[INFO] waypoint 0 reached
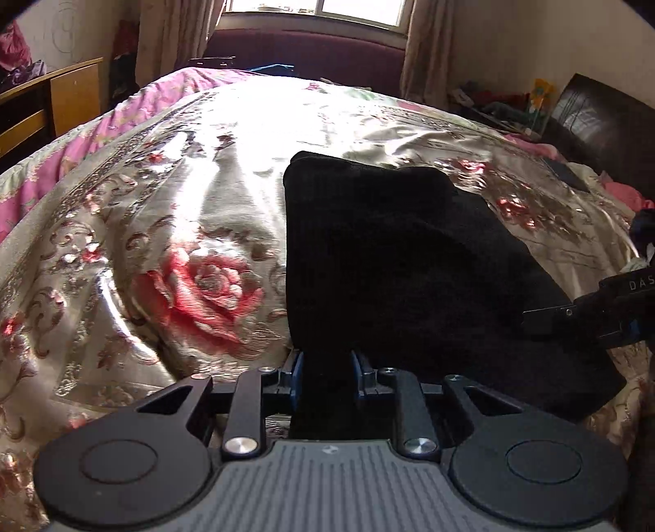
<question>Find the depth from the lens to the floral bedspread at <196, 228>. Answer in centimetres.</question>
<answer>approx. 23.4cm</answer>
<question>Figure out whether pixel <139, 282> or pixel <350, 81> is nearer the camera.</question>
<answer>pixel <139, 282></answer>
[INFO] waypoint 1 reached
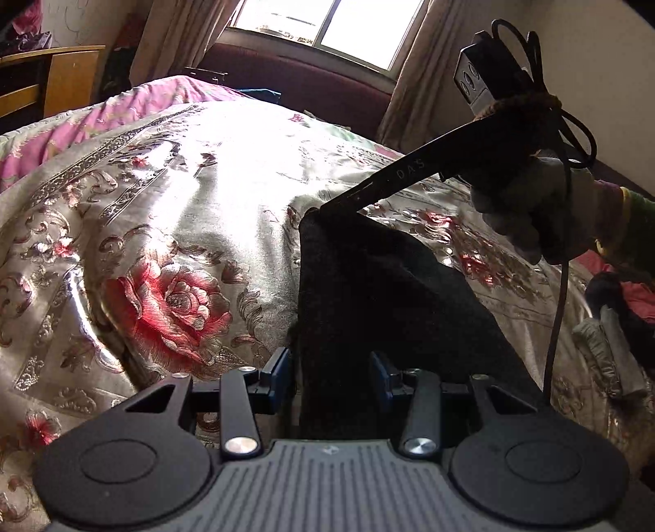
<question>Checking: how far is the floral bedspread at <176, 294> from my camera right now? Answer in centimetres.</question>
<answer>approx. 19.7cm</answer>
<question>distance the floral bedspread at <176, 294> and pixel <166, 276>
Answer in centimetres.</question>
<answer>approx. 2.0cm</answer>
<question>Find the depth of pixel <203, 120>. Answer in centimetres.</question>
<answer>approx. 54.5cm</answer>
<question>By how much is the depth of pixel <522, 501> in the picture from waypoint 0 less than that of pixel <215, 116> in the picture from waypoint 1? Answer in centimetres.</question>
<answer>56.5cm</answer>
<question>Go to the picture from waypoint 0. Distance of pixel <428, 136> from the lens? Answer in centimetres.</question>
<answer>approx. 60.8cm</answer>
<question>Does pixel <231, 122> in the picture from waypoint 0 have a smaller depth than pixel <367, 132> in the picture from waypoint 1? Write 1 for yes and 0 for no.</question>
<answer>1</answer>
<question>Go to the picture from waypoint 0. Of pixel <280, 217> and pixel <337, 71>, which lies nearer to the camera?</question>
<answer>pixel <280, 217></answer>
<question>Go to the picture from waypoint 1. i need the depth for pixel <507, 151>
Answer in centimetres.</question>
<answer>approx. 15.8cm</answer>
